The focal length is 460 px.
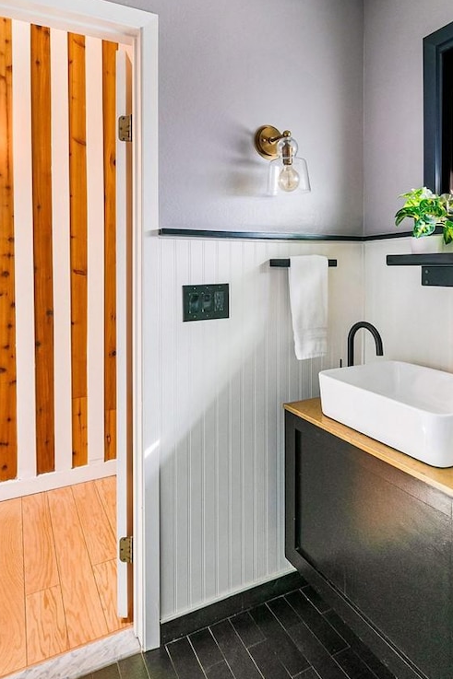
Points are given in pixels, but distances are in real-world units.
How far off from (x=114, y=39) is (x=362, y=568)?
1847 mm

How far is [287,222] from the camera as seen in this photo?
1.77 meters

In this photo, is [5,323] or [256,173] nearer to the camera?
[256,173]

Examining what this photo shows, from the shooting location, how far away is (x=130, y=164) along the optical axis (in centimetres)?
153

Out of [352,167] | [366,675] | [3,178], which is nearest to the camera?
[366,675]

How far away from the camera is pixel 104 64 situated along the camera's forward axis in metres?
2.57

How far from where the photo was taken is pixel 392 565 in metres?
1.28

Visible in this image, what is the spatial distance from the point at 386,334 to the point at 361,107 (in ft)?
3.22

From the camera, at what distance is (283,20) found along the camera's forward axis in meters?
1.67

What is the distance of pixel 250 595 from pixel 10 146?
2.41 m

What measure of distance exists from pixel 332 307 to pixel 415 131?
74 cm

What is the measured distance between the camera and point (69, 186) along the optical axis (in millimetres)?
2588

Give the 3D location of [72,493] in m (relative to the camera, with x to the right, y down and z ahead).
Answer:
(-0.86, 0.86, 2.68)

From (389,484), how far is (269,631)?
2.74 feet

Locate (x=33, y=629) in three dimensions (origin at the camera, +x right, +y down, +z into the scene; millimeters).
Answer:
(-679, 1019, 1725)

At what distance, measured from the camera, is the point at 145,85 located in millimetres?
1437

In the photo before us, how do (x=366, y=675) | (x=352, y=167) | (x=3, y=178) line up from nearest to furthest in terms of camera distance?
(x=366, y=675) → (x=352, y=167) → (x=3, y=178)

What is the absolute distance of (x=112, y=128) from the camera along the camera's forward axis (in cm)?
264

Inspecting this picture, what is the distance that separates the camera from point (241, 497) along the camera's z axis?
1772 millimetres

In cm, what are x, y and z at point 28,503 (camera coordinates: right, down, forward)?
(-106, 87, 258)

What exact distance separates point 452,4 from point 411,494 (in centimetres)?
161

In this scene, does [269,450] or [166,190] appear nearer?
[166,190]
